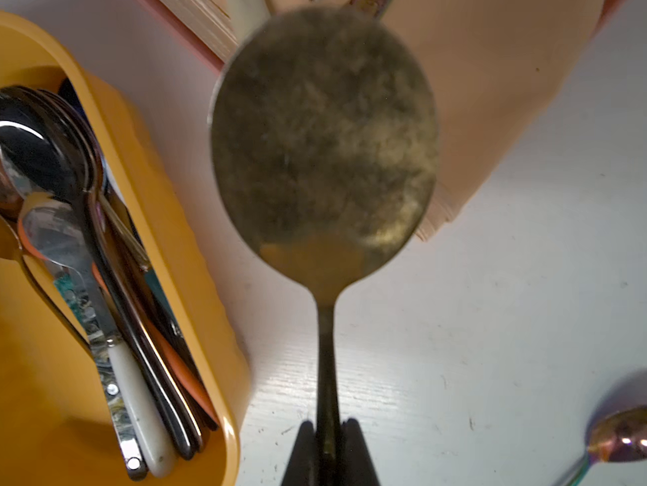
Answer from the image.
Distance of the spot at pixel (265, 410) relative to the spot at pixel (52, 225), in inches? Leave out the unit. 6.3
Quick check: how far is the spot at pixel (258, 438) from the spot at pixel (260, 311), in inches? Leave out the unit. 3.2
What's the length of the vector from the spot at pixel (582, 180) to the spot at pixel (587, 50), in inches? Leave out the unit. 2.5
distance from camera to the spot at pixel (260, 311), in inches? Leave out the unit. 8.3
